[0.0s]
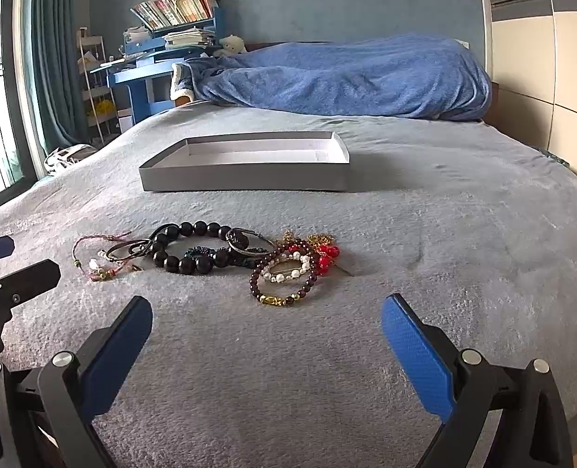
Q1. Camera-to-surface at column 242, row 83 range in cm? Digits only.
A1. 109.3

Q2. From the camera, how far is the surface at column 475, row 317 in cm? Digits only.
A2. 16.6

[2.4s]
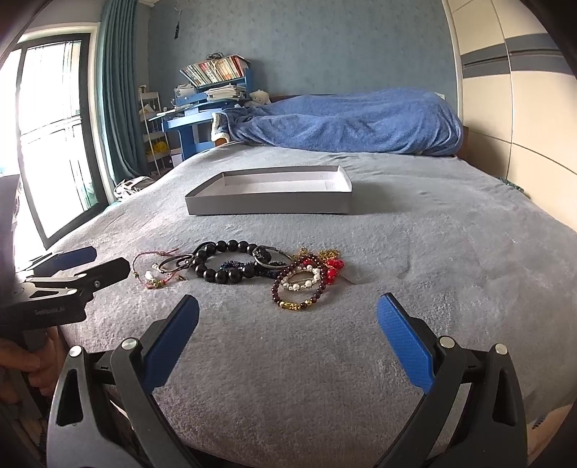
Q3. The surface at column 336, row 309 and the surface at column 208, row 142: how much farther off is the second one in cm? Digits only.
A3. 171.4

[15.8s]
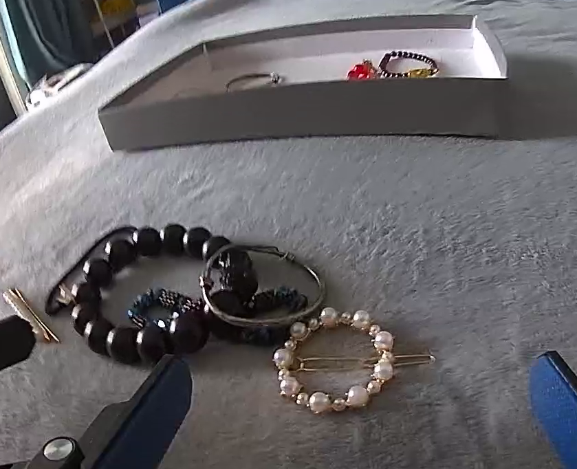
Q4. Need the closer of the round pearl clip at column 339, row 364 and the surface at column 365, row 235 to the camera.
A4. round pearl clip at column 339, row 364

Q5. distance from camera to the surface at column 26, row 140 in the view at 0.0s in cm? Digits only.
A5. 134.5

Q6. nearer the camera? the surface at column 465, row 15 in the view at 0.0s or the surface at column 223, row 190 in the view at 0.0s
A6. surface at column 223, row 190 in the view at 0.0s

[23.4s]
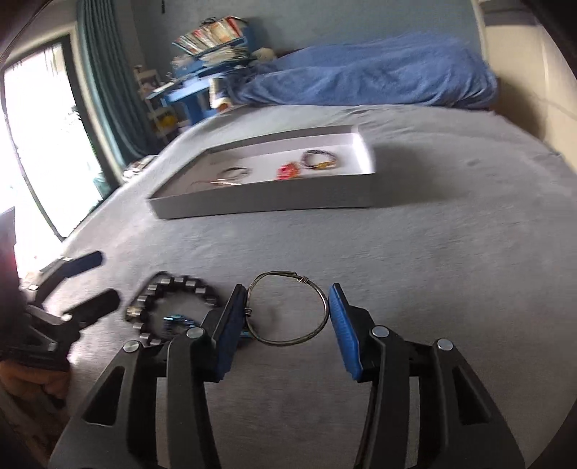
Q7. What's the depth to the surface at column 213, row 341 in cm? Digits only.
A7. 7.4

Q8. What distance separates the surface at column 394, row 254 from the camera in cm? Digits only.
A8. 16.1

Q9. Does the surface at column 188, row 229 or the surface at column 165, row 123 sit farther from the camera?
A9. surface at column 165, row 123

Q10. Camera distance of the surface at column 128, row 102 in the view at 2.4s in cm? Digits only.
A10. 144.5

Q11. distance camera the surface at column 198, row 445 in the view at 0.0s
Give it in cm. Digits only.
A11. 10.7

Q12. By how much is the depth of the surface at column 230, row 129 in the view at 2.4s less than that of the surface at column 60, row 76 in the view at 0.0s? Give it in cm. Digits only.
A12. 19.4

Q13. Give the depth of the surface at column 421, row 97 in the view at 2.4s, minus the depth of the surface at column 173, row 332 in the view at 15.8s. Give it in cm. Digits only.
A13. 73.6

